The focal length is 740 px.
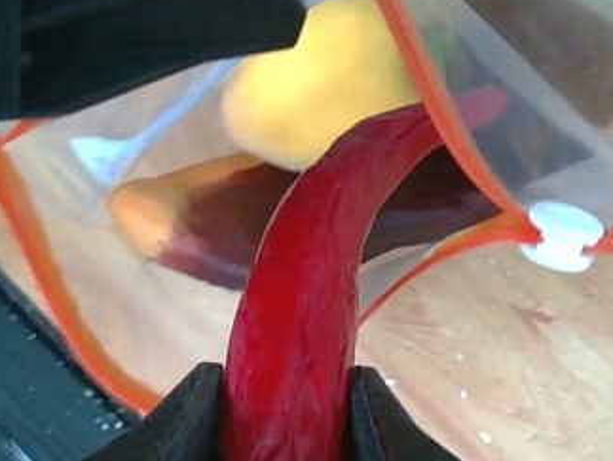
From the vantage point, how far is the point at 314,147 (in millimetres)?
274

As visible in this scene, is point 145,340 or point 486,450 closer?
point 486,450

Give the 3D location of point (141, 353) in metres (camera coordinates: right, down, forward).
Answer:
(-0.101, 0.076, 0.449)

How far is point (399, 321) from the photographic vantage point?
412 mm

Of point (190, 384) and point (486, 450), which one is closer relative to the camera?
point (190, 384)

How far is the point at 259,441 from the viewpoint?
0.115 m

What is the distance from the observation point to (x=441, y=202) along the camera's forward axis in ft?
0.686

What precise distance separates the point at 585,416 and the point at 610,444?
0.019 metres

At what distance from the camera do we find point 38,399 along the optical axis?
46.3 cm

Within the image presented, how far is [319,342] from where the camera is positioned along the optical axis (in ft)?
0.426

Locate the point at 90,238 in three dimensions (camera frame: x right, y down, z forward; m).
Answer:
(-0.134, 0.005, 0.460)

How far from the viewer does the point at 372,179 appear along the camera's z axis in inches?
6.87

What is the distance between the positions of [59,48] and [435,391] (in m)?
0.305

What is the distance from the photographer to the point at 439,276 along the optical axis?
16.02 inches

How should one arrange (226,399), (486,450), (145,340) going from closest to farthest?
(226,399) → (486,450) → (145,340)

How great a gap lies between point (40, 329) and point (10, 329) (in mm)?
19

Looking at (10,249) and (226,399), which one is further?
(10,249)

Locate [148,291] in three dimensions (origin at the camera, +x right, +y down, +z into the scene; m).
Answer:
(-0.096, 0.037, 0.449)

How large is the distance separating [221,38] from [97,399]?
1.091ft

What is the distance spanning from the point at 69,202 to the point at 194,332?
0.114 m

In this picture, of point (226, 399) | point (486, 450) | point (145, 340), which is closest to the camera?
point (226, 399)

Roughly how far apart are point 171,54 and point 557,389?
0.983 ft

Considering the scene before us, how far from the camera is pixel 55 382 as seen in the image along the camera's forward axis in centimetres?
46.1
